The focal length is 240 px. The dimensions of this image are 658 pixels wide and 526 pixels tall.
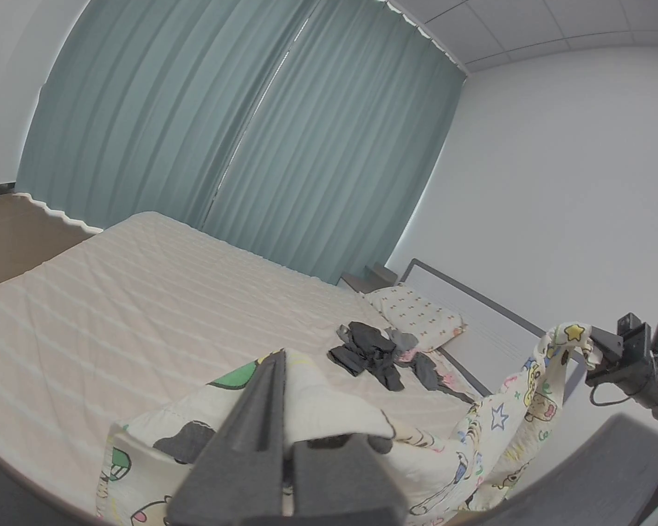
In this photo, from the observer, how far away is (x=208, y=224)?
159.4 cm

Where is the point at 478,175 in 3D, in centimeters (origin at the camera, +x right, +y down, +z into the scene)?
(122.9, -66.1, 173.7)

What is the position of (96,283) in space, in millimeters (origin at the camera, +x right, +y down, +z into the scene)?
(-637, 81, 481)

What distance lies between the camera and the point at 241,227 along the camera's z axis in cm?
169.7

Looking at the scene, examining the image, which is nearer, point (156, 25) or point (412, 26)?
point (156, 25)

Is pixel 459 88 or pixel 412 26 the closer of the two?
pixel 412 26

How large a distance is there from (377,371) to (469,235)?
51.56 inches

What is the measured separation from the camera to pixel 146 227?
968 millimetres

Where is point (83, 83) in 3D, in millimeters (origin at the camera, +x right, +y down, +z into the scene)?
(-1696, -1245, 829)

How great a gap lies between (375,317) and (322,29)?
2165 mm

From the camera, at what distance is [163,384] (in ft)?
1.289

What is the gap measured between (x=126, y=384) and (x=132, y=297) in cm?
30.4

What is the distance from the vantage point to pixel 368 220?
210.8 cm

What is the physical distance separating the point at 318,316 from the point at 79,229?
1.857 m

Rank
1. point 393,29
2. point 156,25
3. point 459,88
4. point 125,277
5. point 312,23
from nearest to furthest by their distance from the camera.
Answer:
point 125,277 < point 156,25 < point 312,23 < point 393,29 < point 459,88

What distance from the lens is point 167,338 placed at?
508 millimetres

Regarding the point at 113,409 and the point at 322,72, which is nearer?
the point at 113,409

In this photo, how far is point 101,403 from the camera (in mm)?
270

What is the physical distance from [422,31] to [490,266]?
2221 mm

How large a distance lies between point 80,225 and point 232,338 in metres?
1.746

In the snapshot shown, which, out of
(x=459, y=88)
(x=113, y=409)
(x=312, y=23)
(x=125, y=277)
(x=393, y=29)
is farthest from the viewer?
(x=459, y=88)

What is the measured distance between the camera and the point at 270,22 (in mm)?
1187

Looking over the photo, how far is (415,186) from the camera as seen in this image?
218.0 cm
